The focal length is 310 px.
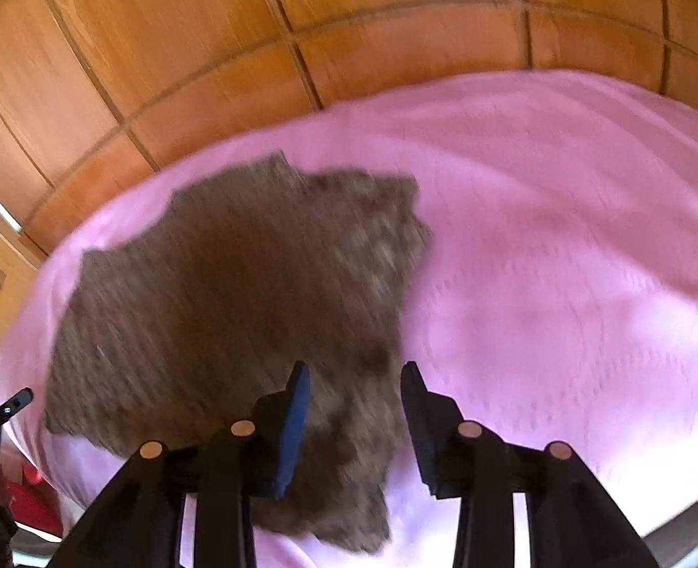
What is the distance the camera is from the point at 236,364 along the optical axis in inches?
7.05

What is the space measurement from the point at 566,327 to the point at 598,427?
0.062 metres

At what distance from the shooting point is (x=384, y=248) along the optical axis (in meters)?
0.193

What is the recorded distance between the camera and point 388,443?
0.470 ft

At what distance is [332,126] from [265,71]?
237 mm

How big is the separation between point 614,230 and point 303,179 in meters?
0.257

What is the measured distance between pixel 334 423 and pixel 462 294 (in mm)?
105

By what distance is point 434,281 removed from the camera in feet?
0.627

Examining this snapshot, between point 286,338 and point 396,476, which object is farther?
point 286,338

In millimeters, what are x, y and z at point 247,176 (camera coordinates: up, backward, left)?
(110, -292, 102)

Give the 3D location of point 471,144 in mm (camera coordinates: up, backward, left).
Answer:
(140, -273, -122)

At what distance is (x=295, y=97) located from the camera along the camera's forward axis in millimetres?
498

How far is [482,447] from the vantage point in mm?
68

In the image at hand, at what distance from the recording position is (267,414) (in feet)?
0.291

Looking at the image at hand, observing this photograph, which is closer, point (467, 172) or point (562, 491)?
point (562, 491)

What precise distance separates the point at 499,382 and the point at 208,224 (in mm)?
261

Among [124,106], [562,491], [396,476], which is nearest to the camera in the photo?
[562,491]

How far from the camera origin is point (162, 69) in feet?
1.338

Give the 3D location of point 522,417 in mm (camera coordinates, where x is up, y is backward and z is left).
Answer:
(-67, -130, -88)

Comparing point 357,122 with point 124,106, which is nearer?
point 357,122

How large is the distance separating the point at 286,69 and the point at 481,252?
19.13 inches

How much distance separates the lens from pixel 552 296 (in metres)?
0.159

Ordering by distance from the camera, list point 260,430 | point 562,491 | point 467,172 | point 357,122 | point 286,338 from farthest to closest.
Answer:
point 357,122 → point 467,172 → point 286,338 → point 260,430 → point 562,491
